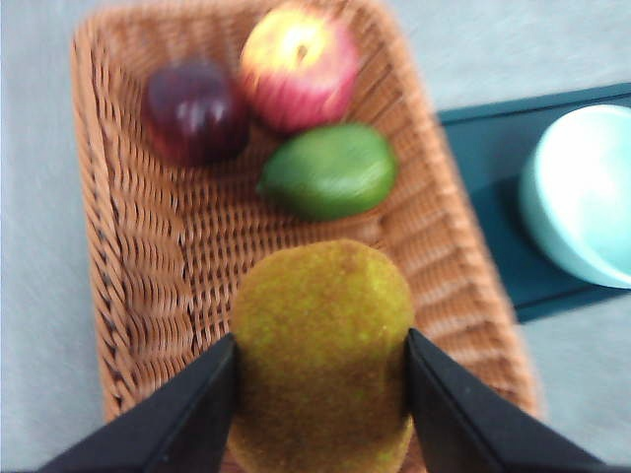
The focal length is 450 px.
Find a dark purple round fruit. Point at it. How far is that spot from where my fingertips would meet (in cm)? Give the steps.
Where the fingertips would meet: at (326, 344), depth ~ 12.3 cm
Dark purple round fruit: at (195, 109), depth ~ 24.3 cm
Ahead = object depth - fingertip depth = 24.3 - 12.3 = 12.0 cm
Right of the fingertips ~ -7.0 cm
Down from the fingertips ~ -9.9 cm
Total distance = sqrt(ahead**2 + right**2 + down**2) = sqrt(12.0**2 + (-7.0)**2 + (-9.9)**2) = 17.1 cm
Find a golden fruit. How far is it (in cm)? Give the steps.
Pixel: (323, 355)
Edge pixels: (239, 355), (402, 357)
Span in pixels = sqrt((402 - 239)**2 + (357 - 355)**2) = 163 px
Actual span ~ 3.9 cm
Distance = focal length * actual span / span in pixels = 450 * 3.9 / 163 = 10.8 cm
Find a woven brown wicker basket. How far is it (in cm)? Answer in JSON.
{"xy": [128, 295], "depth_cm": 21.9}
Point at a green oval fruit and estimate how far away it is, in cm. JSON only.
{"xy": [329, 169], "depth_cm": 25.0}
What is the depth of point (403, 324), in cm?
11.1
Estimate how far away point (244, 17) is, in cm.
27.4
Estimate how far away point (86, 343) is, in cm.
25.9
